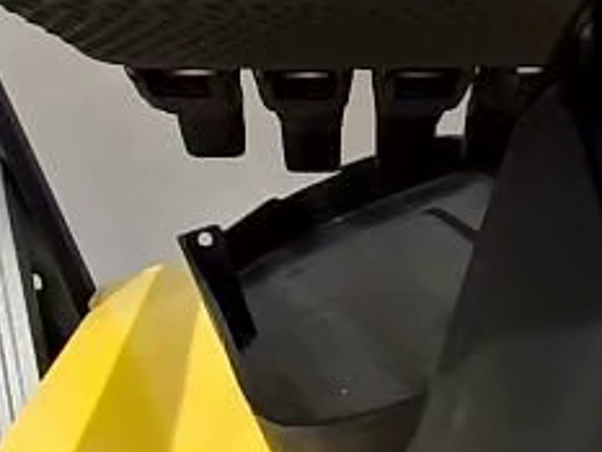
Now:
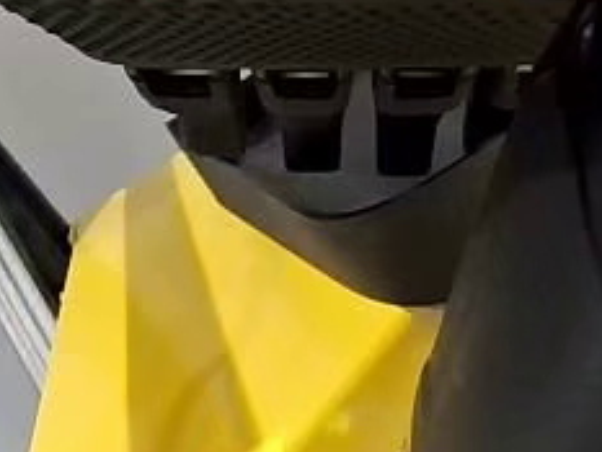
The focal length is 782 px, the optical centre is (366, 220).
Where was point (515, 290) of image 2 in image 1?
on the gripper
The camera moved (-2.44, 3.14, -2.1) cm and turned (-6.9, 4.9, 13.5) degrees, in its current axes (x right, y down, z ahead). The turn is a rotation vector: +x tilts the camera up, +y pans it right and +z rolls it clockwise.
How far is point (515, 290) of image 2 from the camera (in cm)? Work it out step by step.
Same point in image 1: it moves with the camera, so can't triangulate
Depth by eye ≈ 7.4 cm
